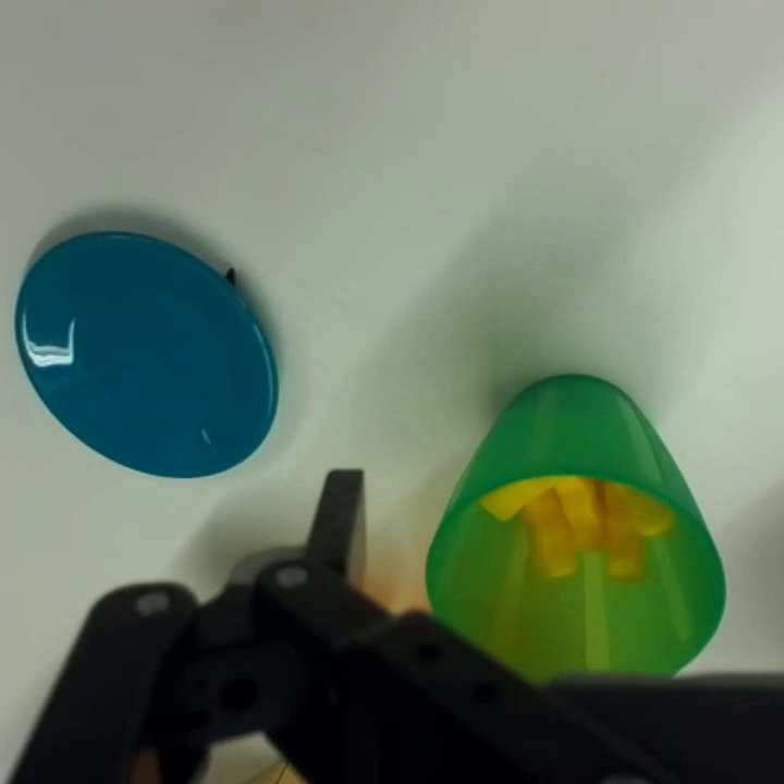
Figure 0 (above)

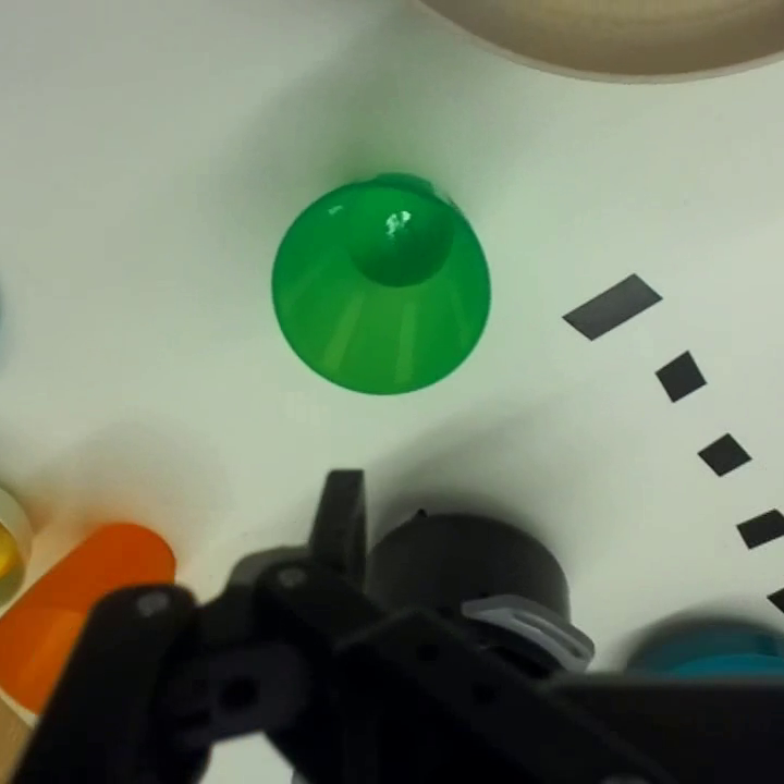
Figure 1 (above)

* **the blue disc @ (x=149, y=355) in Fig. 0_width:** 0.097 meters
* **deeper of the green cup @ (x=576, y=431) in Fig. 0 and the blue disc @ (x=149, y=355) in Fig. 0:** the blue disc
